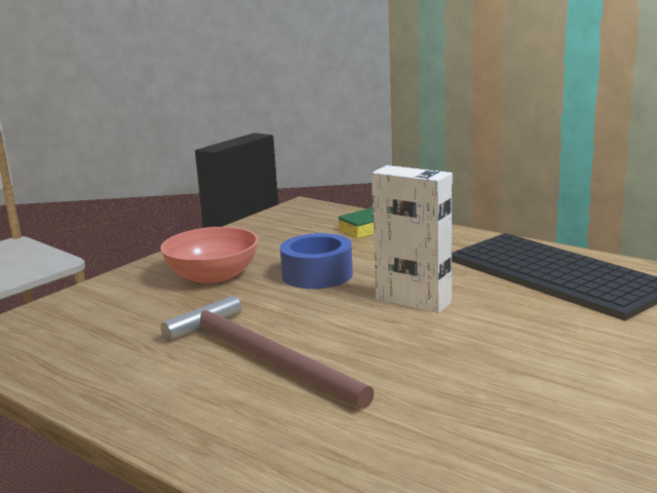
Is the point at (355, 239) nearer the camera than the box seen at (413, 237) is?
No
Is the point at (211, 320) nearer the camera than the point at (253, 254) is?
Yes
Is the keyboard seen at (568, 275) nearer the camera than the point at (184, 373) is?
No
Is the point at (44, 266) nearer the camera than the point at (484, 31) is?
No
